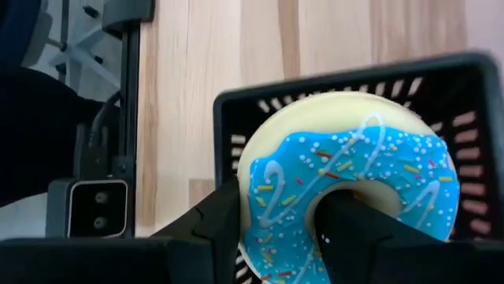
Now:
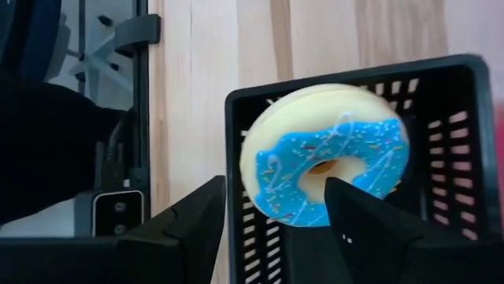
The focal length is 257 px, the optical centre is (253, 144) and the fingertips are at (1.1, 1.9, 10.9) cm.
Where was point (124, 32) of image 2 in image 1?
[114, 9]
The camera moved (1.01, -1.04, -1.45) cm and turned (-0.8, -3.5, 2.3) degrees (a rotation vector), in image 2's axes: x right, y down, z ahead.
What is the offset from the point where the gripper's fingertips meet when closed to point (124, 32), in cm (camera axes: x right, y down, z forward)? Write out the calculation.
Same point in image 1: (114, 9)
Lens distortion: small
With the camera's turn undone = (114, 9) rotated by (0.8, 3.5, -2.3) degrees = (128, 14)
Shift in y = 14 - 32 = -18 px
Pixels from centre = 14 - 144 = -130 px
Depth = (focal length * move down - pixels from centre * move ahead) / shift = (257 * (-1.04) - (-130) * (-1.45)) / (-18) = (-267.28 - 188.5) / (-18) = -455.78 / (-18) = 25.3 cm
Right of the camera = (x - centre x) * depth / focal length = (124 - 253) * 25.3 / 257 = -12.7 cm
Down from the camera = (y - centre y) * depth / focal length = (32 - 144) * 25.3 / 257 = -11.0 cm
Offset = (right, down, depth) - fingertips = (-12.7, -11.0, 25.3) - (1.1, 1.9, 10.9) = (-13.8, -12.9, 14.4) cm
Is that point where the fingertips would close? no
